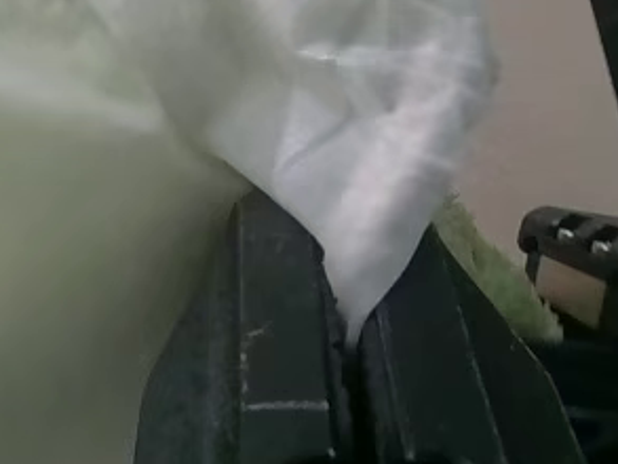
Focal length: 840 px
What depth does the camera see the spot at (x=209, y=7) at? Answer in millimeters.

79 mm

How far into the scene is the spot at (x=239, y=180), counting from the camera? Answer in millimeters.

84 mm

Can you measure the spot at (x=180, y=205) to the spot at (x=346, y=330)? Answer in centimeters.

2.8 cm

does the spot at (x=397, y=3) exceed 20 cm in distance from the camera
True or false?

false

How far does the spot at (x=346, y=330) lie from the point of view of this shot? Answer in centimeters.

6.9 cm

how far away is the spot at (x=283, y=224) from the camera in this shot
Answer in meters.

0.074 m

